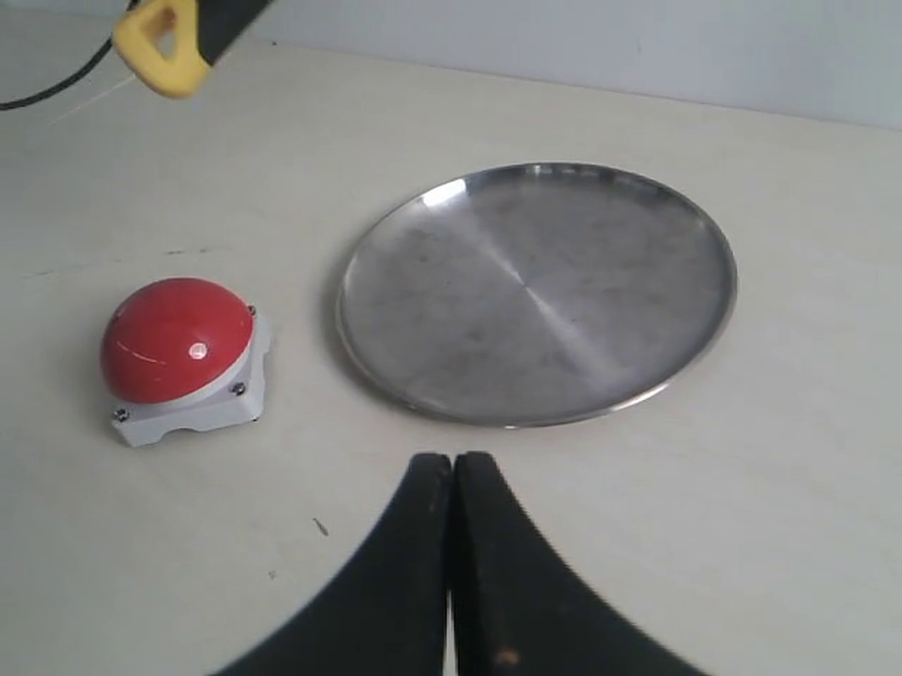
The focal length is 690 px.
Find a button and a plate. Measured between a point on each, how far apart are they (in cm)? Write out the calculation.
Button: pixel (176, 338), depth ~ 37.5 cm
Plate: pixel (537, 288), depth ~ 45.8 cm
Difference in the image plane ~ 20.7 cm
Depth difference = 45.8 - 37.5 = 8.3 cm
Distance = sqrt(difference in the image plane**2 + depth difference**2) = sqrt(20.7**2 + 8.3**2) = 22.3 cm
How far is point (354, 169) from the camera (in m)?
0.61
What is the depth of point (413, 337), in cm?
44.1
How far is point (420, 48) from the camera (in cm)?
72.5
